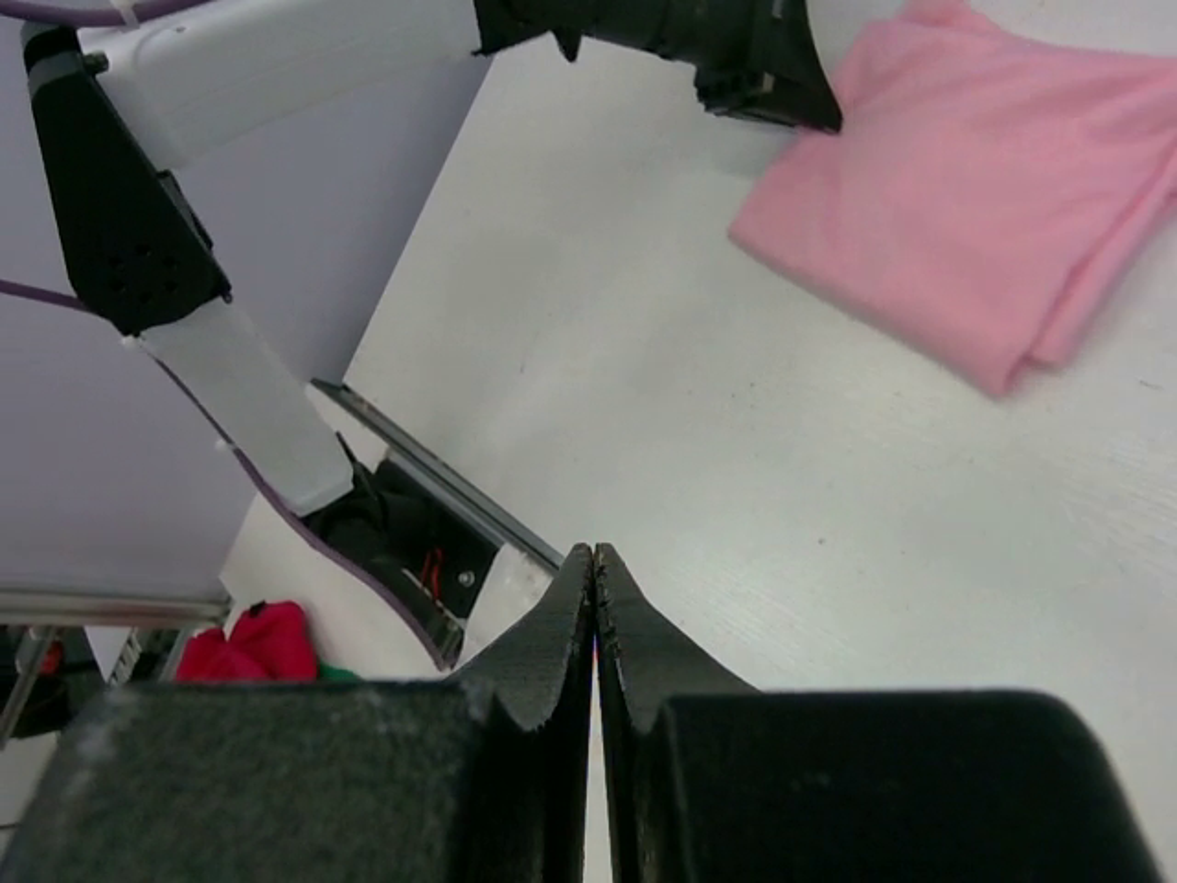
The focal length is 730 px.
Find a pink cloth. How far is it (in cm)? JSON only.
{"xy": [990, 188], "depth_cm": 42.1}
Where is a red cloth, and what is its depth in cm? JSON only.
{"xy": [267, 648], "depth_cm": 71.4}
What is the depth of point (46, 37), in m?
0.311
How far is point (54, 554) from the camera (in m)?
0.740
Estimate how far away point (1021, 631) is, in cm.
38.8
